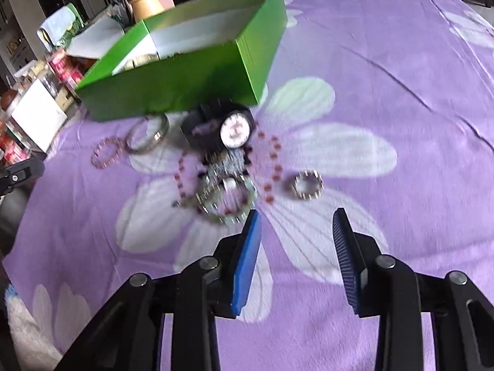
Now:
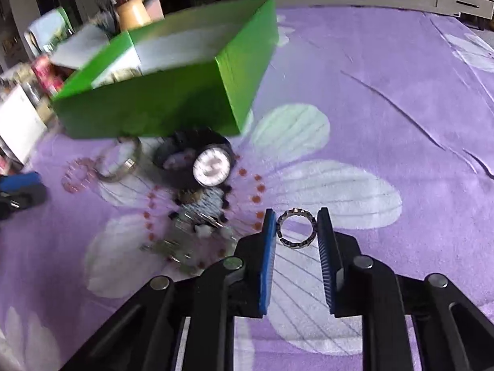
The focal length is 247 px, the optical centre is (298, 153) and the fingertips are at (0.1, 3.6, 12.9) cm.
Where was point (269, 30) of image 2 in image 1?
[279, 13]
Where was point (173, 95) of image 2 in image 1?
[194, 74]
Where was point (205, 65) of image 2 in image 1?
[223, 47]
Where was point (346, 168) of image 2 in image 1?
[349, 129]
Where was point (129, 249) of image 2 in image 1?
[161, 208]
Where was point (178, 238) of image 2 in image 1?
[207, 192]
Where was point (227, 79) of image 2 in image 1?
[245, 57]
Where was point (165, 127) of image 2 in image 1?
[189, 102]
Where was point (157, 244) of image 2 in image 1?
[188, 200]
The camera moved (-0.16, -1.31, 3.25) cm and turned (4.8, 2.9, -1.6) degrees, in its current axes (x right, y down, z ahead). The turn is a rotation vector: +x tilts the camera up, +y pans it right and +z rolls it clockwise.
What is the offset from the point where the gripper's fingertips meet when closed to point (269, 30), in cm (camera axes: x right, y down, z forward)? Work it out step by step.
Match in image 1: (279, 13)
Lens distortion: too large to triangulate
Depth ~ 27.6 cm
Right of the camera ~ -3.6 cm
Down from the camera ~ -15.2 cm
From the fingertips = (right, down, depth) - fingertips = (-3.6, -15.2, 27.6) - (0.1, 3.6, 12.9) = (-3.7, -18.8, 14.7) cm
Between the fingers? no
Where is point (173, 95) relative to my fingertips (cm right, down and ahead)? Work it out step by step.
Match in image 1: (194, 74)
Lens distortion: too large to triangulate
Depth ~ 17.5 cm
Right of the camera ~ -10.0 cm
Down from the camera ~ -4.6 cm
From the fingertips = (right, down, depth) - fingertips = (-10.0, -4.6, 17.5) - (0.1, 3.6, 12.9) = (-10.1, -8.2, 4.6) cm
Between the fingers? no
